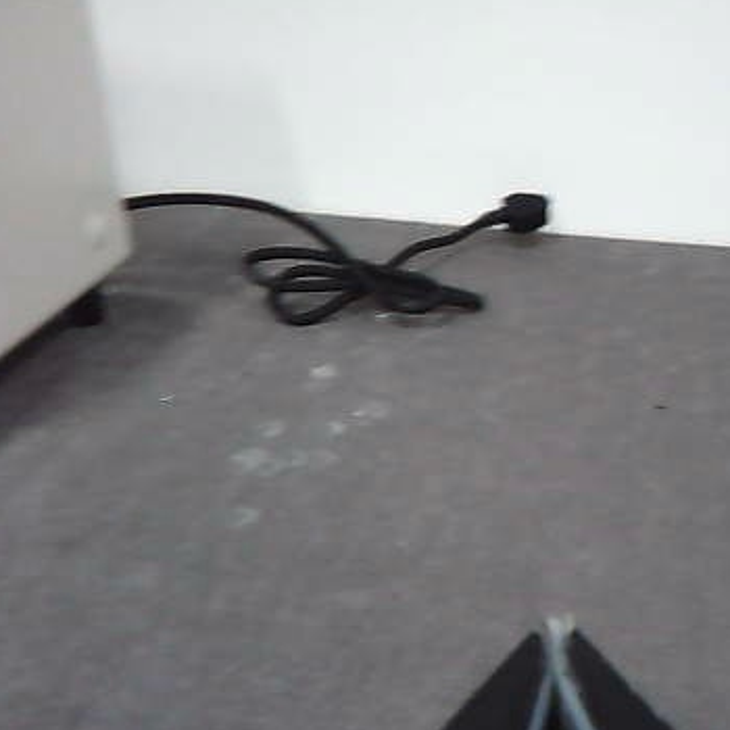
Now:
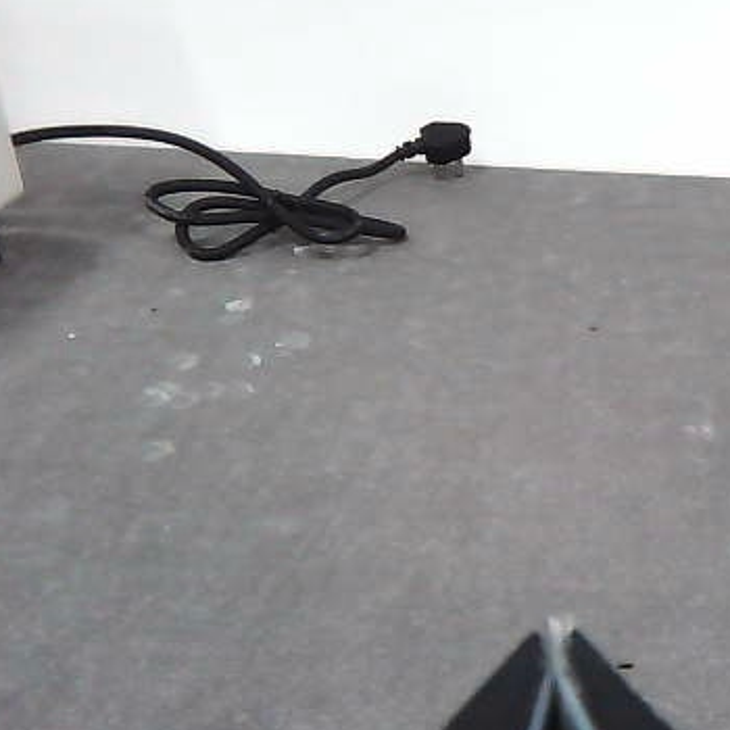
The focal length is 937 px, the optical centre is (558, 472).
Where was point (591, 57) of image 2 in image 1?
[668, 134]
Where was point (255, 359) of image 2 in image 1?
[336, 428]
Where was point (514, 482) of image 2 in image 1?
[576, 565]
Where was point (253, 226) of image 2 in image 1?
[339, 293]
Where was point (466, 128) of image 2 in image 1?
[544, 199]
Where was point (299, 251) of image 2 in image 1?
[381, 318]
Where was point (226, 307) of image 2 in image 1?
[311, 374]
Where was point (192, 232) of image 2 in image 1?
[283, 298]
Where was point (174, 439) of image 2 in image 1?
[257, 506]
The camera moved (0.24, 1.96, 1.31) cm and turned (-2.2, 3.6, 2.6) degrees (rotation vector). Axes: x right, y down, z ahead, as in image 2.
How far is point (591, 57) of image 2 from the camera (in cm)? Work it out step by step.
Same point in image 1: (668, 134)
Lens distortion: small
Corrected for the turn = (668, 134) rotated by (2.2, -3.6, -2.6) degrees = (593, 91)
Disparity in y = 91 − 57 = 34 px
Pixels from centre = 91 − 472 = -381 px
Depth = (focal length × move down − pixels from centre × move ahead) ÷ disparity = (937 × 1.96 − (-381) × 1.31) ÷ 34 = (1836.52 − (-499.11)) ÷ 34 = 2335.63 ÷ 34 = 68.7 cm
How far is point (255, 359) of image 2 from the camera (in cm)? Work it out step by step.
Same point in image 1: (336, 428)
Lens distortion: small
Corrected for the turn = (336, 428) rotated by (2.2, -3.6, -2.6) degrees = (270, 402)
Disparity in y = 402 − 359 = 43 px
Pixels from centre = 402 − 472 = -70 px
Depth = (focal length × move down − pixels from centre × move ahead) ÷ disparity = (937 × 1.96 − (-70) × 1.31) ÷ 43 = (1836.52 − (-91.7)) ÷ 43 = 1928.22 ÷ 43 = 44.8 cm
